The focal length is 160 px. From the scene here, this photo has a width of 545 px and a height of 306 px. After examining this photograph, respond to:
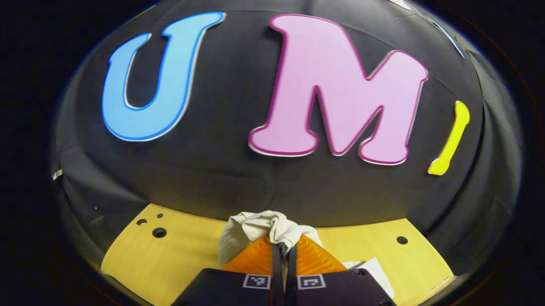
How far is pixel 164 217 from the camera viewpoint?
0.43 meters

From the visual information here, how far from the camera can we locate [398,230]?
40.5 cm

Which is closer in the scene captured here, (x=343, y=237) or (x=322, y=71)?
(x=322, y=71)

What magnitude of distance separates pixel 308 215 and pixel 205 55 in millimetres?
486

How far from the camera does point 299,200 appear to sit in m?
0.36

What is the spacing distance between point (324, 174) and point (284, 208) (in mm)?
149

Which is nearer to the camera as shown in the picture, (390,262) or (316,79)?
(316,79)

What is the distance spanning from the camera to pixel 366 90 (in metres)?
0.23

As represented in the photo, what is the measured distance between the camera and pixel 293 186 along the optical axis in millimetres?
333

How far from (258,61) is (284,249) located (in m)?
0.28

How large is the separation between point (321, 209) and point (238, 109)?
340 millimetres

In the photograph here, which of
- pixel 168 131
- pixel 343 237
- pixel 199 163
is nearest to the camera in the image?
pixel 168 131

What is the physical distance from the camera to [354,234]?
425 millimetres

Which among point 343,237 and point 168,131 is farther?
point 343,237

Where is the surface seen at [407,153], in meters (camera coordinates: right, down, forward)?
(0.326, -0.006, 0.280)

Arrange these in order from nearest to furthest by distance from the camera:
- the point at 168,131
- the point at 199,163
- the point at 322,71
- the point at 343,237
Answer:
the point at 322,71 → the point at 168,131 → the point at 199,163 → the point at 343,237

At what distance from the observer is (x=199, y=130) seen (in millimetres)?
265

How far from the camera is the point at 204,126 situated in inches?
10.27

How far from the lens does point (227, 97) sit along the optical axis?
0.791ft

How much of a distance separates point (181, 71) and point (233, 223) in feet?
0.92

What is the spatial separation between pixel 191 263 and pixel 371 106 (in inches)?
23.39

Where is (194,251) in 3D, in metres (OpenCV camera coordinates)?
(-0.234, 0.312, 0.325)

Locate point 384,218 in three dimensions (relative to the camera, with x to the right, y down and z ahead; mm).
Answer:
(408, 271, 428)
